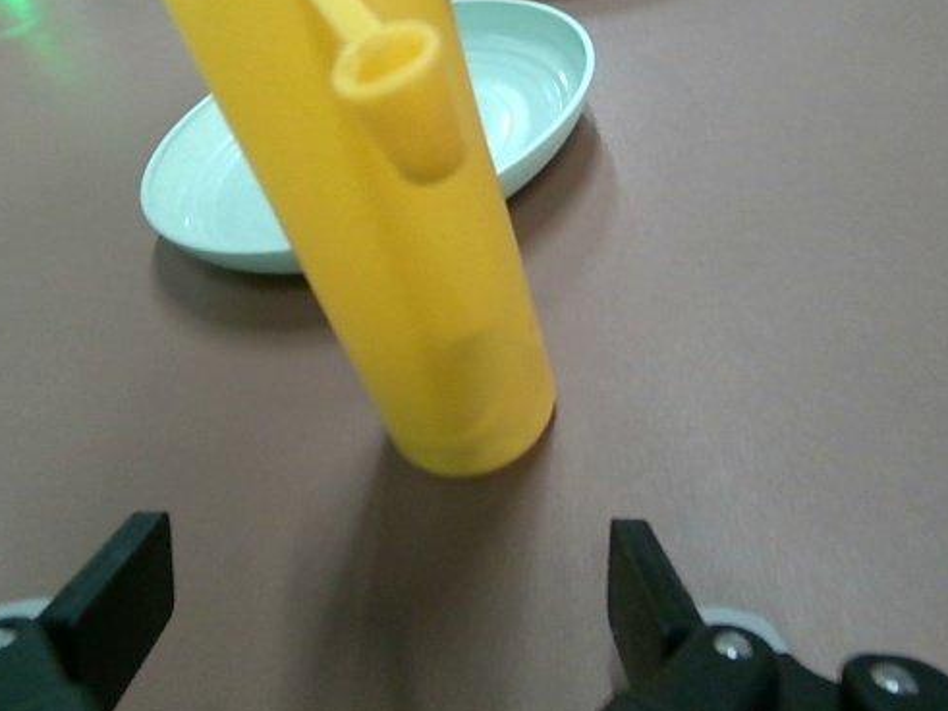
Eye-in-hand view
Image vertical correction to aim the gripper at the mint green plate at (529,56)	up
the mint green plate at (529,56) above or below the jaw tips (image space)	above
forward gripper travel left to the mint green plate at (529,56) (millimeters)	195
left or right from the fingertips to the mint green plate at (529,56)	right
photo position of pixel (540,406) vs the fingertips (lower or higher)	higher
